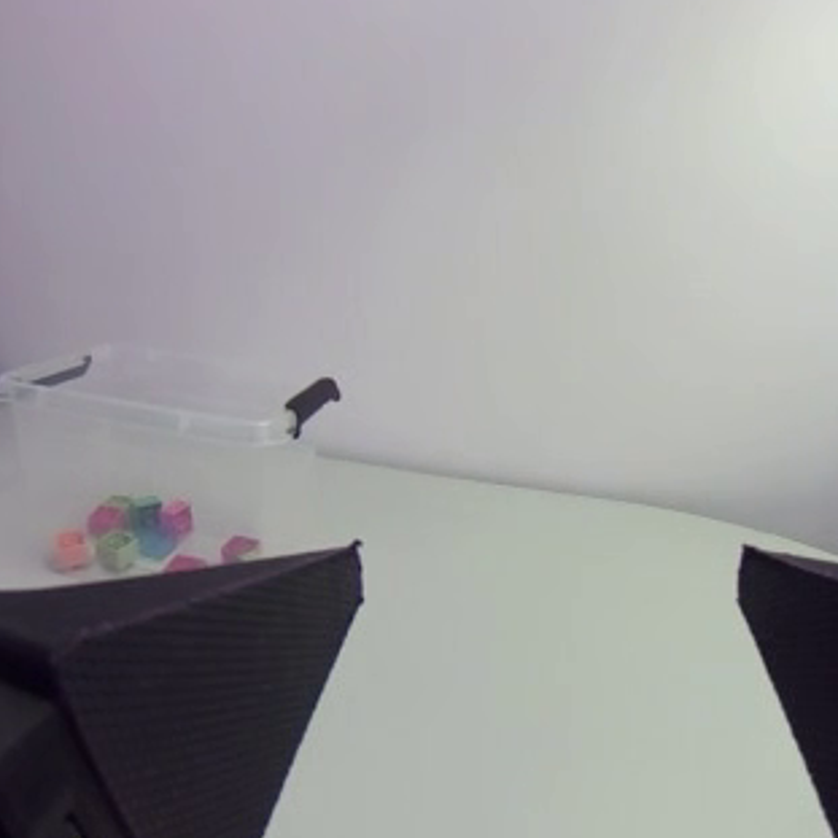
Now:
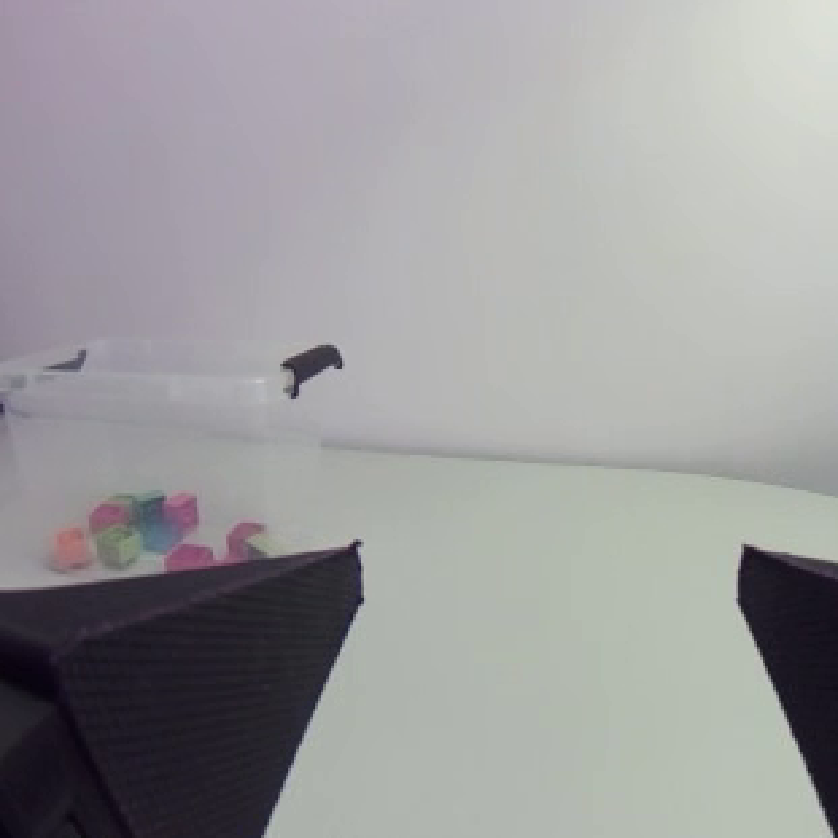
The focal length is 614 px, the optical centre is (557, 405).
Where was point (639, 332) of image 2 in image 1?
[625, 367]
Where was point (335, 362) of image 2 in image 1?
[333, 395]
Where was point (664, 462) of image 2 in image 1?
[638, 491]
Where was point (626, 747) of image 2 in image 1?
[582, 776]
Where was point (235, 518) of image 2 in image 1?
[230, 531]
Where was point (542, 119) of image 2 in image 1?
[548, 152]
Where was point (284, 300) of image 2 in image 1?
[282, 308]
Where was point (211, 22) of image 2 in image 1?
[228, 22]
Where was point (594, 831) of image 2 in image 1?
out of view
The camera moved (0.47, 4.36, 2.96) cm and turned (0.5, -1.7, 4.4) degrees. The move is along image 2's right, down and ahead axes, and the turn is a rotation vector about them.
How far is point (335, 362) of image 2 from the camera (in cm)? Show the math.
Same point in image 1: (333, 395)
Lens distortion: too large to triangulate
Estimated depth ~ 45.8 cm
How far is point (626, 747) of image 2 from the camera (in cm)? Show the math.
Same point in image 1: (582, 776)
Lens distortion: too large to triangulate
Estimated depth ~ 30.6 cm
